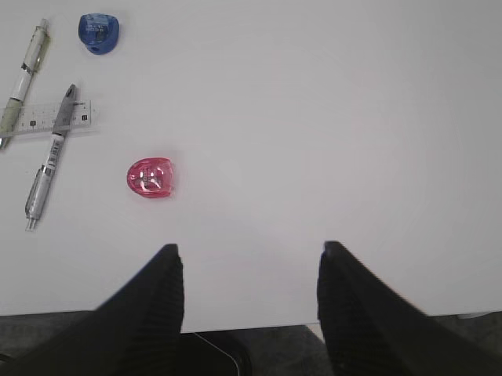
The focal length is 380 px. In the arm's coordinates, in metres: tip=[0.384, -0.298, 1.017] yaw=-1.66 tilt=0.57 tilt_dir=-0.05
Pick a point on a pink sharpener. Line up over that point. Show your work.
Pink sharpener: pixel (149, 178)
Spot straight below the gripper: (249, 236)
Offset right in the picture ~ -0.094 m
Offset up in the picture ~ 0.053 m
Picture right, in the arm's axes = (cos(yaw), sin(yaw)) = (cos(-1.66), sin(-1.66)) = (-0.089, -0.996)
Picture up, in the arm's axes = (-sin(yaw), cos(yaw)) = (0.996, -0.089)
Move = offset right * picture right + offset up * picture up = -0.094 * (-0.089, -0.996) + 0.053 * (0.996, -0.089) = (0.061, 0.089) m
Target = tip + move = (0.384, -0.298) + (0.061, 0.089) = (0.445, -0.209) m
Length of the move = sqrt(0.061**2 + 0.089**2) = 0.108 m
Already lined up (within 0.02 m)? 0.108 >= 0.02, so no
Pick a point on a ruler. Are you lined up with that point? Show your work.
Ruler: pixel (35, 117)
Spot straight below the gripper: (249, 236)
Offset right in the picture ~ -0.209 m
Offset up in the picture ~ 0.116 m
Picture right, in the arm's axes = (cos(yaw), sin(yaw)) = (cos(-1.66), sin(-1.66)) = (-0.089, -0.996)
Picture up, in the arm's axes = (-sin(yaw), cos(yaw)) = (0.996, -0.089)
Move = offset right * picture right + offset up * picture up = -0.209 * (-0.089, -0.996) + 0.116 * (0.996, -0.089) = (0.134, 0.198) m
Target = tip + move = (0.384, -0.298) + (0.134, 0.198) = (0.518, -0.100) m
Length of the move = sqrt(0.134**2 + 0.198**2) = 0.239 m
Lined up (within 0.02 m)? 0.239 >= 0.02, so no
